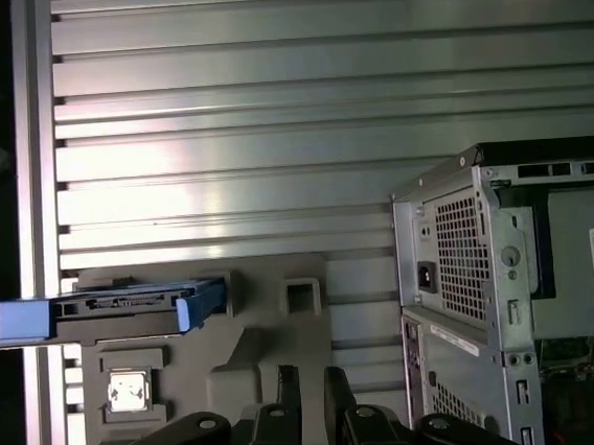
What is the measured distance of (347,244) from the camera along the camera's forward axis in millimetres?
373

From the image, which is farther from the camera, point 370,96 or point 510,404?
point 370,96

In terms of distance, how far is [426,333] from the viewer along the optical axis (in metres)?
0.302

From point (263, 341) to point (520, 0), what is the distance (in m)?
0.395

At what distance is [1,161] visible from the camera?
118.0cm

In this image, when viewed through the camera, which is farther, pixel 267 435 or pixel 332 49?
pixel 332 49

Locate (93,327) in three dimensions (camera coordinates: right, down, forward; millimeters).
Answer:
(-105, 54, 209)

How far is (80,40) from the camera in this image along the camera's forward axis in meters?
0.377

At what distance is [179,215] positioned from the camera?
36.9cm

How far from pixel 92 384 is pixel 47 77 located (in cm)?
28.0

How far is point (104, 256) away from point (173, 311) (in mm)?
189

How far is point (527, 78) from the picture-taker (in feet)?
1.277

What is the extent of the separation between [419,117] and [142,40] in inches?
10.46

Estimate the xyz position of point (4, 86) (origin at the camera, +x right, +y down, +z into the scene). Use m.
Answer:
(-0.871, -0.407, 1.201)

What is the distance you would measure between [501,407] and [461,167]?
123mm

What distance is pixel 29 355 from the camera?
0.354 m

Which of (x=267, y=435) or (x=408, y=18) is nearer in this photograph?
(x=267, y=435)

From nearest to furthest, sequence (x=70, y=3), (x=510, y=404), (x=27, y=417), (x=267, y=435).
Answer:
1. (x=267, y=435)
2. (x=510, y=404)
3. (x=27, y=417)
4. (x=70, y=3)

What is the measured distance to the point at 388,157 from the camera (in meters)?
0.379

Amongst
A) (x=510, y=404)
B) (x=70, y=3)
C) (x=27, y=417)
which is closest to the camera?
(x=510, y=404)

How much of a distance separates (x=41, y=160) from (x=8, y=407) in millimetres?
1137

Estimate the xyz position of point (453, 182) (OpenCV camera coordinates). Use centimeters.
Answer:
(9.5, -2.4, 25.4)

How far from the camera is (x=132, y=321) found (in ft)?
0.688
